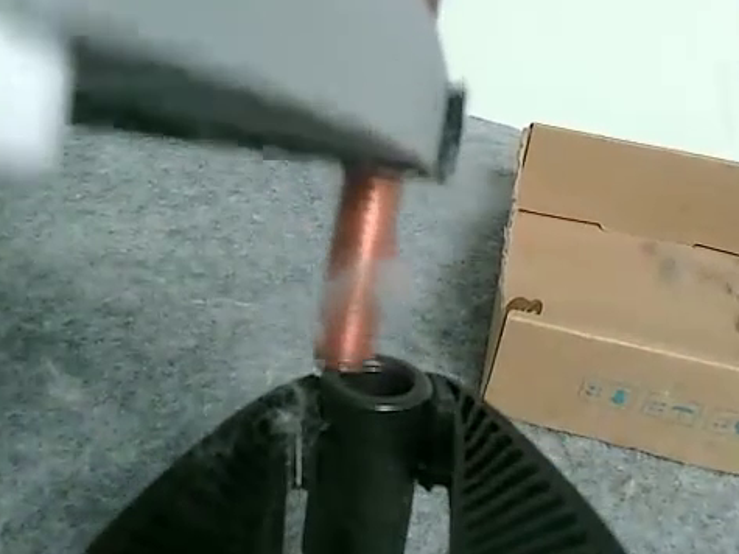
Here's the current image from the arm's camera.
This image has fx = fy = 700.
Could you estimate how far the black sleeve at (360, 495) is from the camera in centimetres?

11.6 cm

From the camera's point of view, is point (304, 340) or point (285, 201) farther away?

point (285, 201)

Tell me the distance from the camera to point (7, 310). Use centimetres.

28.1 cm

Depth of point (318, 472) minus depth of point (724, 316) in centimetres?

-20.7 cm

